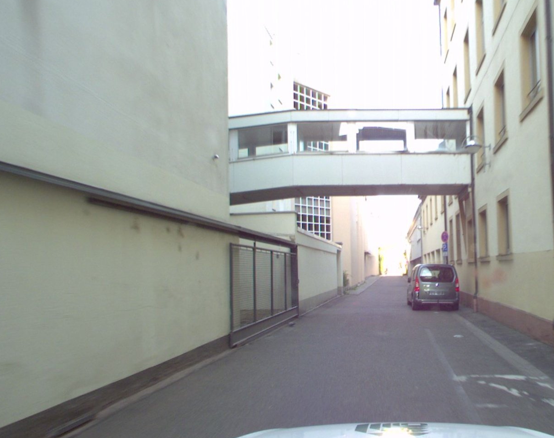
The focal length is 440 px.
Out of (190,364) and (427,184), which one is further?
(427,184)

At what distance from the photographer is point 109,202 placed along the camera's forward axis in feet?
18.3

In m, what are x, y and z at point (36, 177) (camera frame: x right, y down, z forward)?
(-2.03, -0.34, 4.60)

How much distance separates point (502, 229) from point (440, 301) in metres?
5.10

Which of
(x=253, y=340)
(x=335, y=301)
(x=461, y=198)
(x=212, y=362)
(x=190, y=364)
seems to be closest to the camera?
(x=190, y=364)

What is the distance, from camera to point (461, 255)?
17678 millimetres

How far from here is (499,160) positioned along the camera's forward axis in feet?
35.5

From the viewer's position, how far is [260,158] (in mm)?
16501

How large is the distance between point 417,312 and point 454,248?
18.1ft

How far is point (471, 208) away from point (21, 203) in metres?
13.5

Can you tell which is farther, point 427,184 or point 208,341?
point 427,184

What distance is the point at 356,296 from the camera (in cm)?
2623

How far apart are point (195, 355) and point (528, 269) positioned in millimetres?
6770

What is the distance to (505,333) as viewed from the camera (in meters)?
9.34

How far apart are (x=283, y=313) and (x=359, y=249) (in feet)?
99.5

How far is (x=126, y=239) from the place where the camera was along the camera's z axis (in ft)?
19.0

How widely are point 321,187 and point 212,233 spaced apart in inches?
322

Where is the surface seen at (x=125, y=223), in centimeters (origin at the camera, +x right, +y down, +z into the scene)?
(-169, 7, 582)

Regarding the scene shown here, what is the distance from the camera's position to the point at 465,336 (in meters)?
9.36

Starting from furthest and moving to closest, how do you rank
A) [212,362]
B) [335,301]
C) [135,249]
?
[335,301], [212,362], [135,249]

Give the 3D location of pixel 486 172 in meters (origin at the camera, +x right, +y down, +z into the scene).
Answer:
(6.34, -1.45, 12.58)

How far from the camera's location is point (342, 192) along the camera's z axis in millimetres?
16826

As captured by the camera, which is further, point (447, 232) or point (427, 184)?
point (447, 232)
